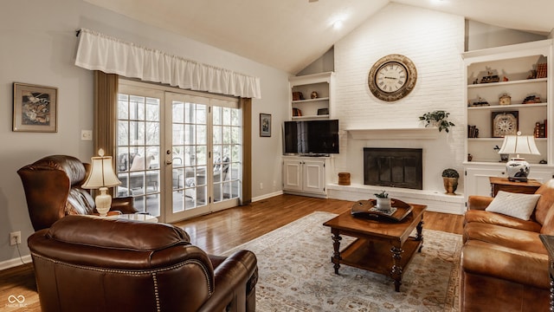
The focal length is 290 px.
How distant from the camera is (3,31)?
2807 mm

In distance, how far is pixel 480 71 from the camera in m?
5.15

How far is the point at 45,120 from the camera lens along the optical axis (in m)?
3.10

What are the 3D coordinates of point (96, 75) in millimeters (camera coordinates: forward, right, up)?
(3457, -2127, 944)

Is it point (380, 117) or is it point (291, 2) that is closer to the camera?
point (291, 2)

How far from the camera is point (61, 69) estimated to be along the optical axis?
126 inches

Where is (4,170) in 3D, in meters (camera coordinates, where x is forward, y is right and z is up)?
(2.85, -2.65, -0.14)

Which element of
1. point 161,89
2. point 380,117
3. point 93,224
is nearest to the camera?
point 93,224

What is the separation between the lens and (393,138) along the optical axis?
5879 millimetres

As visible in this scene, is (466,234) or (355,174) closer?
(466,234)

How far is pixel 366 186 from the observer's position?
6062mm

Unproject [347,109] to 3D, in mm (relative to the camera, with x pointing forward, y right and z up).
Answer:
(6395, 1538, 1010)

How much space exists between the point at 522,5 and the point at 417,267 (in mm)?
3922

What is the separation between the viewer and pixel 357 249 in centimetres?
304

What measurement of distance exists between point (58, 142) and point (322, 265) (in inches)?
122

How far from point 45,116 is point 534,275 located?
14.0 feet

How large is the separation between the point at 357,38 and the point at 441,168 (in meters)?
3.14

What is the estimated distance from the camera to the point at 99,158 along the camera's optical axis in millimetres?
2559

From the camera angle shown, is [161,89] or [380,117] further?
[380,117]

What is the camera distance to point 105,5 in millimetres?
3545

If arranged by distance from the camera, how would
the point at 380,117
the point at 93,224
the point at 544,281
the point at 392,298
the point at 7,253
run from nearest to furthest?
the point at 93,224 → the point at 544,281 → the point at 392,298 → the point at 7,253 → the point at 380,117

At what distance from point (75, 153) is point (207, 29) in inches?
102

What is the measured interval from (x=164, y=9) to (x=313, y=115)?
388 cm
